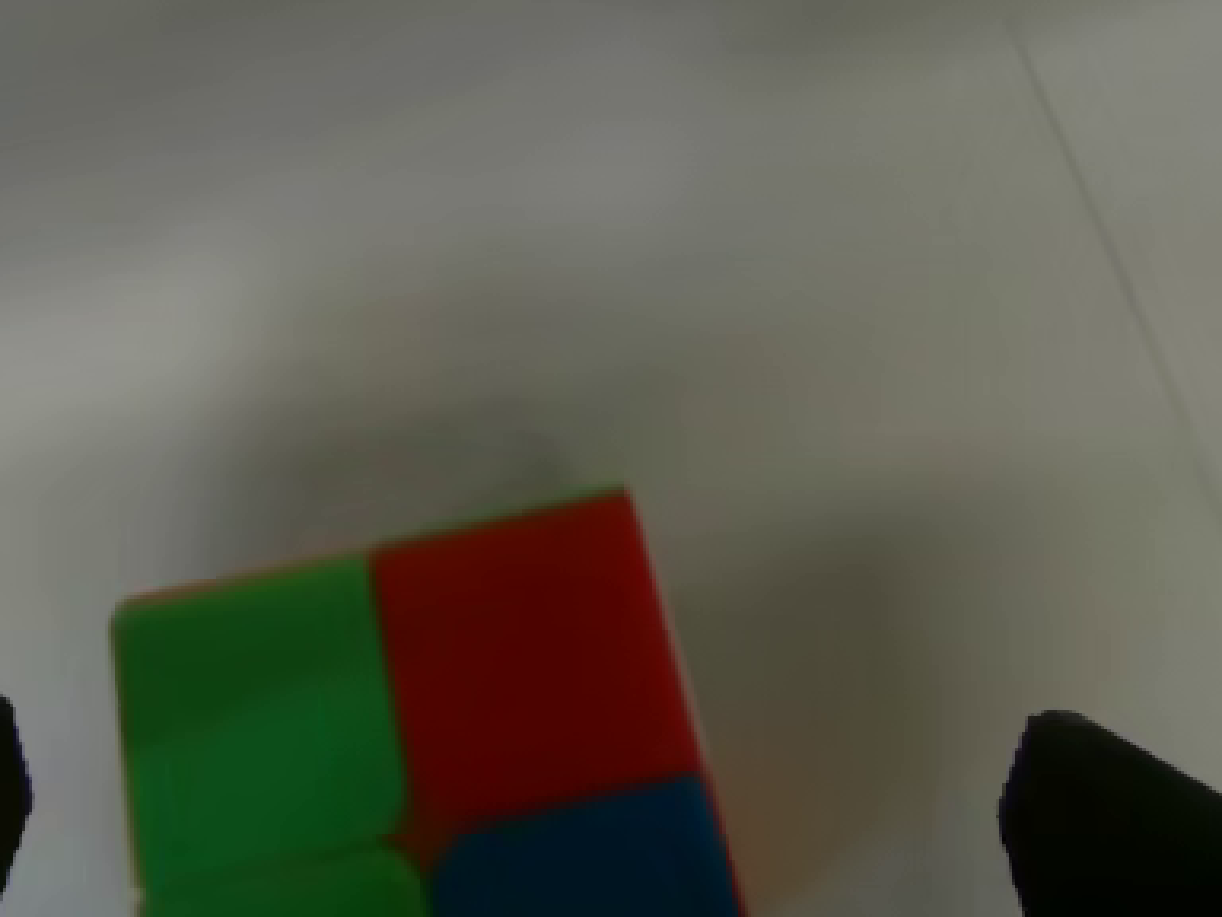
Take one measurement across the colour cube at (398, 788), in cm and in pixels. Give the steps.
Actual size ≈ 6.0 cm
Edge pixels: (136, 848), (692, 722)
Size in the image = √((692 - 136)² + (848 - 722)²) = 570 px
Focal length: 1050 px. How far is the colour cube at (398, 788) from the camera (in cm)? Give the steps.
Distance = focal length · actual size / size in the image = 1050 · 6.0 / 570 = 11.1 cm
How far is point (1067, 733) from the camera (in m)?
0.091
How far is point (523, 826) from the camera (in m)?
0.107
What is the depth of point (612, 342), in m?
0.170
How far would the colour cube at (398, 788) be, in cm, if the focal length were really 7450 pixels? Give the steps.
Distance = focal length · actual size / size in the image = 7450 · 6.0 / 570 = 78.4 cm
